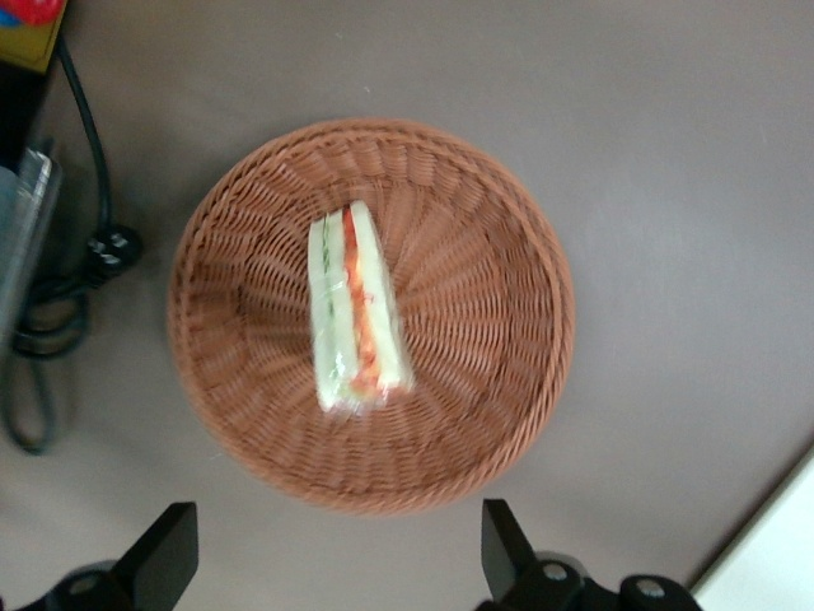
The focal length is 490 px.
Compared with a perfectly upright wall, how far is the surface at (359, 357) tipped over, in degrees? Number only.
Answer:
45
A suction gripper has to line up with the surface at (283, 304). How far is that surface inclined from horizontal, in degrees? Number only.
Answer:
6
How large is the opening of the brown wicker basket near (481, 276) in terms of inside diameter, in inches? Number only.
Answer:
10.7
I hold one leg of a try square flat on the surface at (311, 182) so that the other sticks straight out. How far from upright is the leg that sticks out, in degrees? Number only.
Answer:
61
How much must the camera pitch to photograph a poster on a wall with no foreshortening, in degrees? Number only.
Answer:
78
